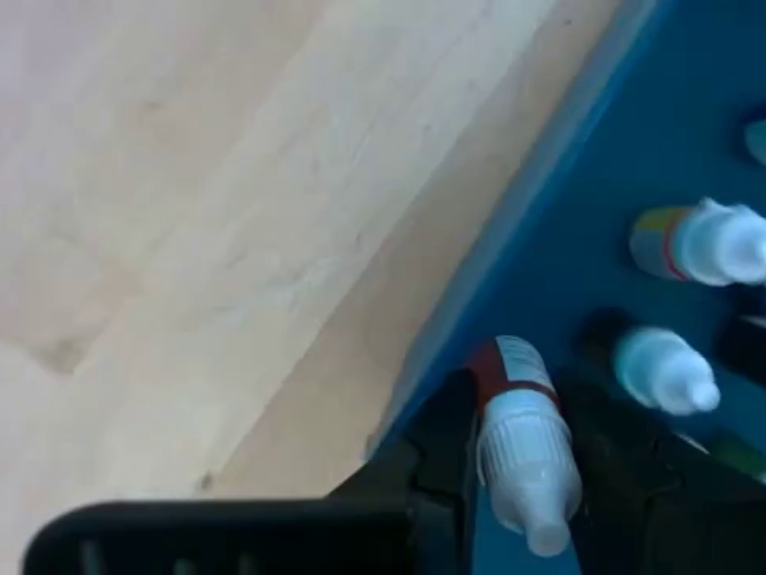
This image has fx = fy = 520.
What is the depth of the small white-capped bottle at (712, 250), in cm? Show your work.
True size ≈ 1.7 cm
Opposite edges: (707, 285), (719, 204)
Apparent size = √((719 - 707)² + (285 - 204)²) = 82 px
Distance = focal length × true size / apparent size = 520 × 1.7 / 82 = 10.8 cm
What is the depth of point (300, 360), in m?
0.141
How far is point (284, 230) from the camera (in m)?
0.135
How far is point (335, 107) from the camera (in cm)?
13.1
